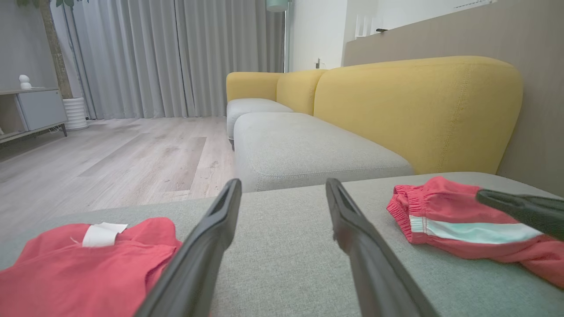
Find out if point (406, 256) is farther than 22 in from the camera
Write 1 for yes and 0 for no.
0

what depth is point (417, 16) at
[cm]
Roughly 134.4 cm from the viewpoint.

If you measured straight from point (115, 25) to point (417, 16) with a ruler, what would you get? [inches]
roughly 138.6 in

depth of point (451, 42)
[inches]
Roughly 35.9 in.

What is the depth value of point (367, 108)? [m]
Around 1.012 m.

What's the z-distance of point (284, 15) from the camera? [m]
Depth: 3.189 m.

